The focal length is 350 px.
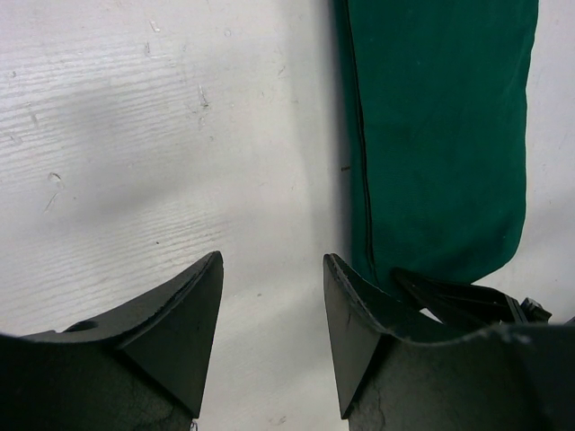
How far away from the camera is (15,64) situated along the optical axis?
176 mm

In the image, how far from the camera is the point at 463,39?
256 millimetres

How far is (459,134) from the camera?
0.28 metres

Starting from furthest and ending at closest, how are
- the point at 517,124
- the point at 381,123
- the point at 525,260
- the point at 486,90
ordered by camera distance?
the point at 525,260 > the point at 517,124 > the point at 486,90 > the point at 381,123

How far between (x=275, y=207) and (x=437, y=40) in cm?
16.5

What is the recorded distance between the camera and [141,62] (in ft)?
0.66

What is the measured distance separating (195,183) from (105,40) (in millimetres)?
93

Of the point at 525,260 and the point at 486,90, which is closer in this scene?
the point at 486,90

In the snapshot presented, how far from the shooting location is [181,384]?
0.09m

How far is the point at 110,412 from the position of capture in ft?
0.20

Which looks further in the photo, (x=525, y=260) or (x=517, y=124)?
(x=525, y=260)

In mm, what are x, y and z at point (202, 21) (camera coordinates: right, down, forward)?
(-50, -120, 211)

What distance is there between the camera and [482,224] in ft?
1.01

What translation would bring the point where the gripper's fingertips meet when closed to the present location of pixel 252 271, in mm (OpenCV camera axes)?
(-20, 22, 116)

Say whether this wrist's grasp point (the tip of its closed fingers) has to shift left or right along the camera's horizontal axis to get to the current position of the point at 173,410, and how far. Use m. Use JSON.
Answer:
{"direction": "left", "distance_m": 0.023}

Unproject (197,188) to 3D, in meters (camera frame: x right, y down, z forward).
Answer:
(-0.058, -0.021, 0.232)

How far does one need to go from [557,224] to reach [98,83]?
0.54 m

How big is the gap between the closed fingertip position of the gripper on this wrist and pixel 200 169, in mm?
108

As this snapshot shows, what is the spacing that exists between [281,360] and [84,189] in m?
0.20

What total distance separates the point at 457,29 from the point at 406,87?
61mm

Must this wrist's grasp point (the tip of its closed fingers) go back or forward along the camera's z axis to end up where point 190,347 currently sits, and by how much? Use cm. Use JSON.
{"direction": "back", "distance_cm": 4.8}

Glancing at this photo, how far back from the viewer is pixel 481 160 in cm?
29.5

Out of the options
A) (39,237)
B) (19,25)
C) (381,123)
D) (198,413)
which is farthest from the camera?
(381,123)

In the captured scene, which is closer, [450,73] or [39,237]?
[39,237]

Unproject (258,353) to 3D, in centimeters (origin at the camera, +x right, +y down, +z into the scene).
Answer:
(-2.2, 10.8, 28.5)

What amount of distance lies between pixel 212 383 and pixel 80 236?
0.15 m

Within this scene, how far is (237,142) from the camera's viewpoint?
0.782ft
